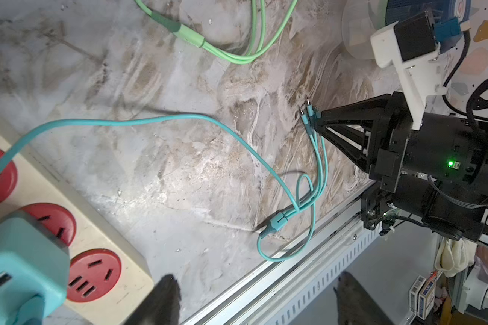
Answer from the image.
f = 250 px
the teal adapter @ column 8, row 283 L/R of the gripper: left
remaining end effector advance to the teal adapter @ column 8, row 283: 1 centimeter
